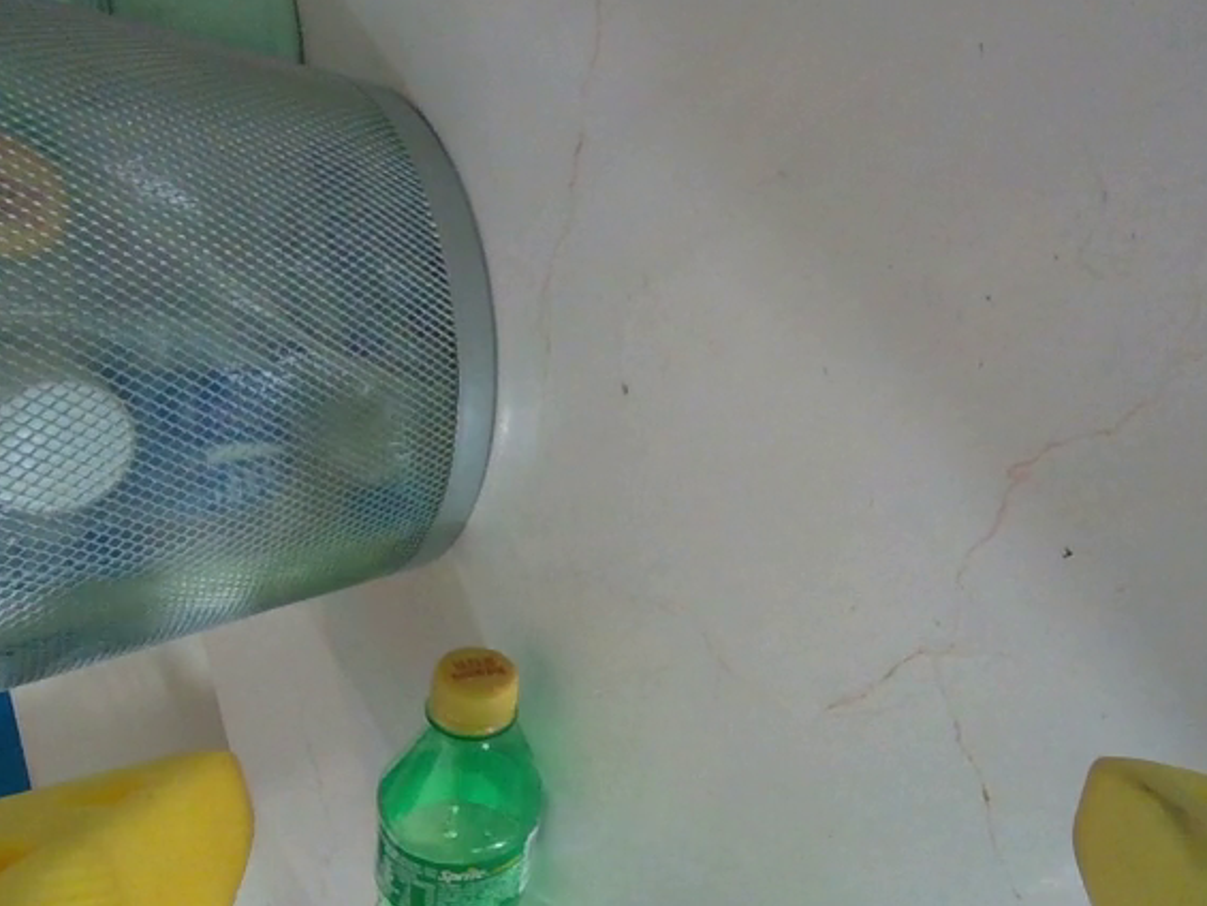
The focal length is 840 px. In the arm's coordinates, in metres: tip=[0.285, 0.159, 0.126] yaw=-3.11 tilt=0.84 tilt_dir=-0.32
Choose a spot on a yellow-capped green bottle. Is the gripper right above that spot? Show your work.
Yellow-capped green bottle: pixel (462, 840)
Going straight down, the gripper lands at: (1069, 582)
Offset right in the image ~ -0.172 m
Offset up in the image ~ -0.125 m
Image right, in the arm's axes = (cos(yaw), sin(yaw)) = (cos(-3.11), sin(-3.11)) = (-1.000, -0.032)
Image up, in the arm's axes = (-sin(yaw), cos(yaw)) = (0.032, -1.000)
Move = offset right * image right + offset up * image up = -0.172 * (-1.000, -0.032) + (-0.125) * (0.032, -1.000) = (0.168, 0.131) m
New position = tip + move = (0.285, 0.159) + (0.168, 0.131) = (0.453, 0.290) m
Distance to move = sqrt(0.168**2 + 0.131**2) = 0.213 m
Lined up (within 0.02 m)? 0.213 >= 0.02, so no
